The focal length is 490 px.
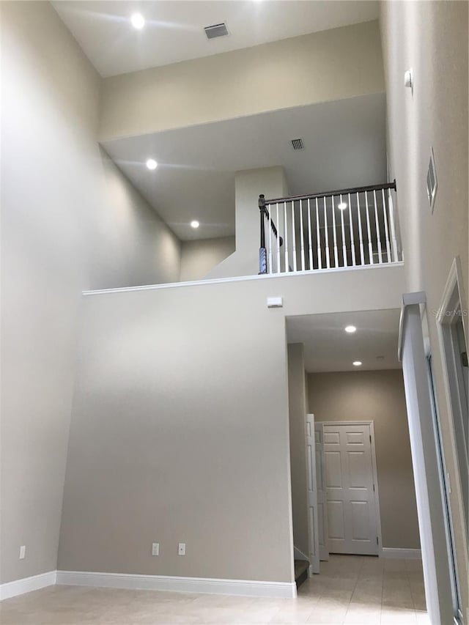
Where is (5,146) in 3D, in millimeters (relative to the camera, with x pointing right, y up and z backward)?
(-2391, 1729, -5070)

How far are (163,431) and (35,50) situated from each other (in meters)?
4.71

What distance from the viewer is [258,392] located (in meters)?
5.39

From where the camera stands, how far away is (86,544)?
534cm

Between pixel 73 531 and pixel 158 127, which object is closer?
pixel 73 531

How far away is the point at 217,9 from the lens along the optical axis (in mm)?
6289

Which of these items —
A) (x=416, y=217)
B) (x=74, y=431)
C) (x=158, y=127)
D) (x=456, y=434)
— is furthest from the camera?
(x=158, y=127)

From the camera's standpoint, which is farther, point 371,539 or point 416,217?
point 371,539

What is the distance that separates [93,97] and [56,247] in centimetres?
268

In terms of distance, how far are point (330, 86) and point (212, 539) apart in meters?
5.72

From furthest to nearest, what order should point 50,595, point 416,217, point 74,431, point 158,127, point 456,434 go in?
point 158,127, point 74,431, point 50,595, point 416,217, point 456,434

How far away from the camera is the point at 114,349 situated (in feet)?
19.8

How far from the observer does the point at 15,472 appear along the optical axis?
192 inches

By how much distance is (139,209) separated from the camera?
833 cm

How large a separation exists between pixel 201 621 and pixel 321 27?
279 inches

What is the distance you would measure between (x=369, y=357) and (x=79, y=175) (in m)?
4.95

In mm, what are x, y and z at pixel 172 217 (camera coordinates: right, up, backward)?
(-1191, 1819, -9344)

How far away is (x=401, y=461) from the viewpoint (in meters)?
7.91

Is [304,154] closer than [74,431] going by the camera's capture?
No

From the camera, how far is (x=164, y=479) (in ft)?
17.6

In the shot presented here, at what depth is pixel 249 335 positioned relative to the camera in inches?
221

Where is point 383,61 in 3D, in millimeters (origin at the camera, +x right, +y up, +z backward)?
(1876, 3153, -6109)

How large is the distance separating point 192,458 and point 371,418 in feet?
13.4
